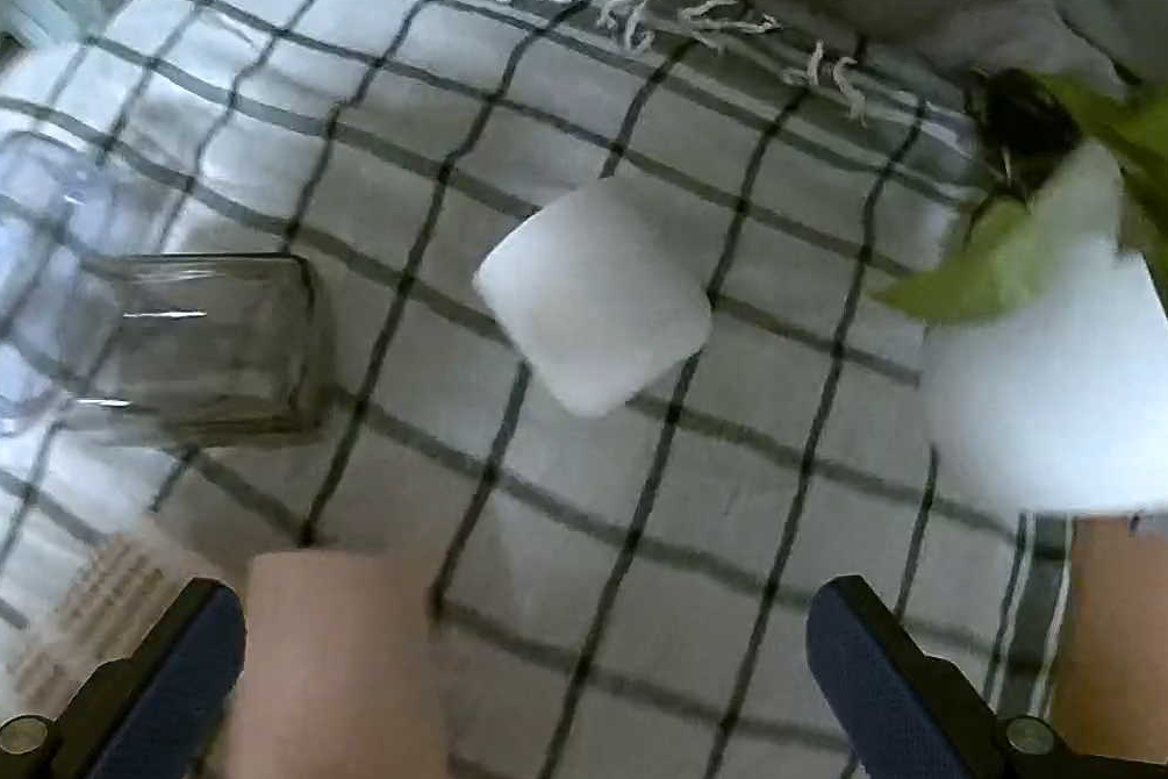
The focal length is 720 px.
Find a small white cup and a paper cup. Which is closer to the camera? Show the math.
Small white cup: at (587, 293), depth ~ 22.7 cm
Paper cup: at (336, 719), depth ~ 17.8 cm
Depths: 17.8 < 22.7
Closer to the camera: paper cup
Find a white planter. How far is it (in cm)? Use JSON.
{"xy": [1072, 404], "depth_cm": 18.2}
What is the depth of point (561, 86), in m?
0.318
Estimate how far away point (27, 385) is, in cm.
23.9
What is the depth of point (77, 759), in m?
0.062
